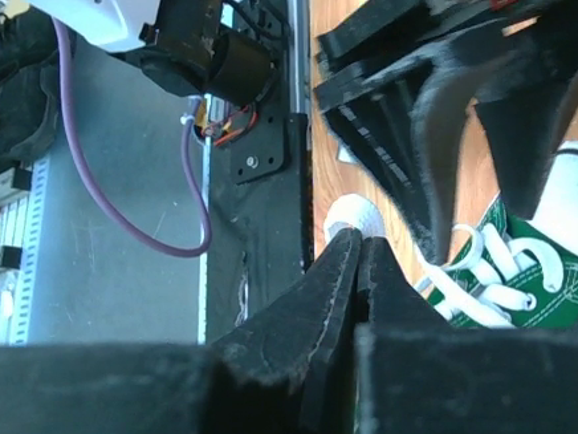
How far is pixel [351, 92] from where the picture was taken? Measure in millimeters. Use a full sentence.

From the lens, pixel [351, 92] is about 198 millimetres away.

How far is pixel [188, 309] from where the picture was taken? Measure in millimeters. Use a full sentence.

From the lens, pixel [188, 309] is about 566 millimetres away.

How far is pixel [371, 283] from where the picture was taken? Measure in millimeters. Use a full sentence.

From the lens, pixel [371, 283] is about 107 millimetres away.

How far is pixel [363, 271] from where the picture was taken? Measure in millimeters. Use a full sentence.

From the lens, pixel [363, 271] is about 114 millimetres away.

